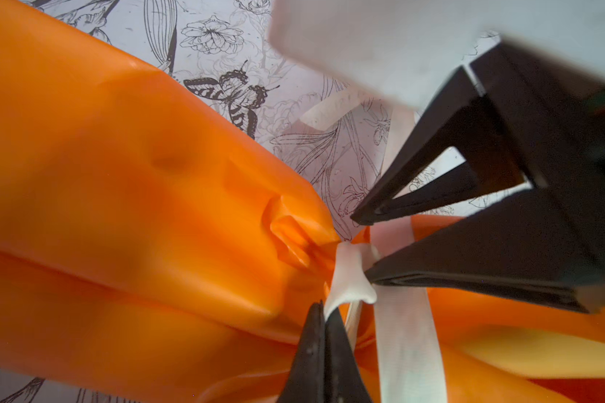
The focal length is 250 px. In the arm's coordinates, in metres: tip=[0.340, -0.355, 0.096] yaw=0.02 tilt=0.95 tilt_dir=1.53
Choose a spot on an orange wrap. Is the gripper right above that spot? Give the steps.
Orange wrap: at (161, 239)
Going straight down, the gripper lands at: (309, 318)
Error right in the picture ≈ -0.060 m
Error up in the picture ≈ 0.024 m
Picture right, in the arm's axes = (cos(yaw), sin(yaw)) = (cos(0.02), sin(0.02)) = (1.000, 0.020)
Picture up, in the arm's axes = (-sin(yaw), cos(yaw)) = (-0.020, 1.000)
Move = error right * picture right + error up * picture up = -0.060 * (1.000, 0.020) + 0.024 * (-0.020, 1.000) = (-0.060, 0.023) m
New position = tip + move = (0.340, -0.355) + (-0.060, 0.023) = (0.280, -0.332) m
Length of the move = sqrt((-0.060)^2 + 0.023^2) = 0.064 m
Lined up (within 0.02 m)? 0.064 >= 0.02, so no
